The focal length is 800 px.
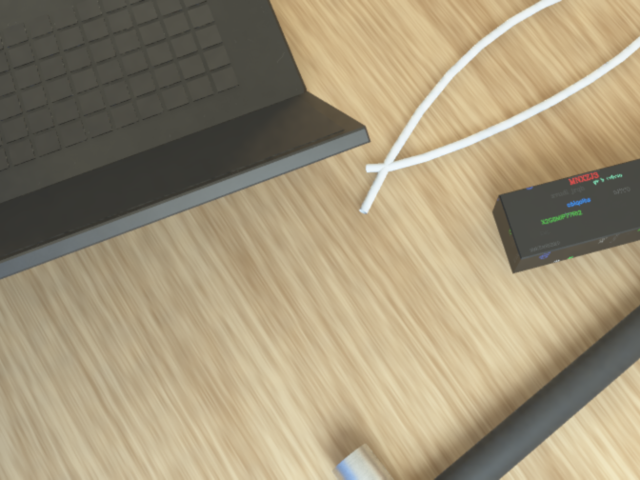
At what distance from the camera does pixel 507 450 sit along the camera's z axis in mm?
478

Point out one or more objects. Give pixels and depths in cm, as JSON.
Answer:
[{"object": "box", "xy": [628, 202], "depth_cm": 51.0}]

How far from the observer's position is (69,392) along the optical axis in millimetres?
535

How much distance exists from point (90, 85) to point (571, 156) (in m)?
0.35

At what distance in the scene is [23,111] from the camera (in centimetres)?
58.9

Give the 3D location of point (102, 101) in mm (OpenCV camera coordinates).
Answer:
(-156, -99, 585)

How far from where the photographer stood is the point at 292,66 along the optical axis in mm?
584

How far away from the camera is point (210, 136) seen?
20.39 inches

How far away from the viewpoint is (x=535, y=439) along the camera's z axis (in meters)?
0.48

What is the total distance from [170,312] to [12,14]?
262 mm

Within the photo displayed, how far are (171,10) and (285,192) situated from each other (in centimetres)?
16.6

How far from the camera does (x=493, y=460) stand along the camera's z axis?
47.7cm

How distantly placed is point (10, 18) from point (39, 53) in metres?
0.04

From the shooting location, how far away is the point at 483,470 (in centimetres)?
47.6

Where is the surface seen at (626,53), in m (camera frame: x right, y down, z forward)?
(0.222, -0.135, 0.575)
